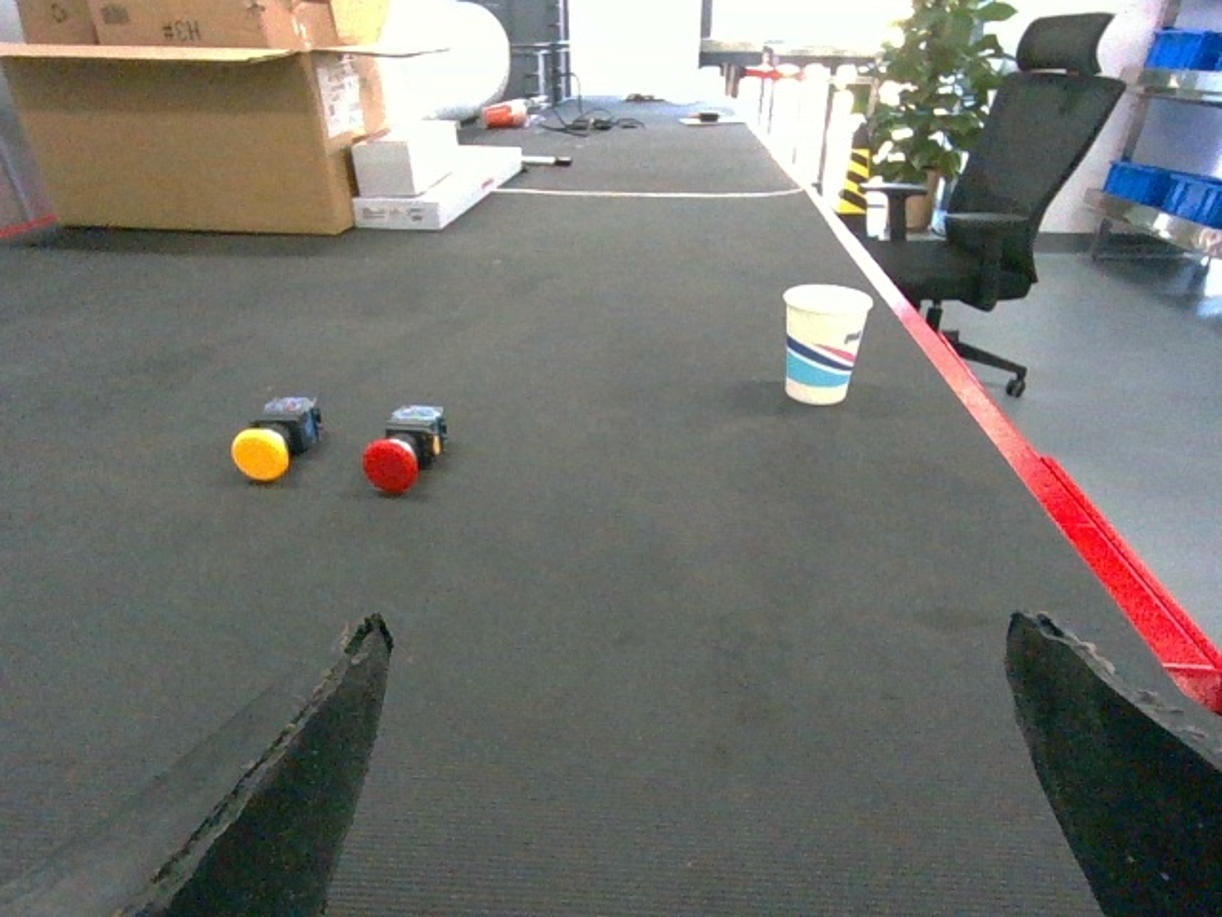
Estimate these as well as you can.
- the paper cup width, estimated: 61 millimeters.
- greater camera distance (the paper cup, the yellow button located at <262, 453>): The paper cup.
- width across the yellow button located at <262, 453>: 40 millimeters.
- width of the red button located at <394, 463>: 38 millimeters.
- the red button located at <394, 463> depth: 527 millimeters.
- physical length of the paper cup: 106 millimeters.
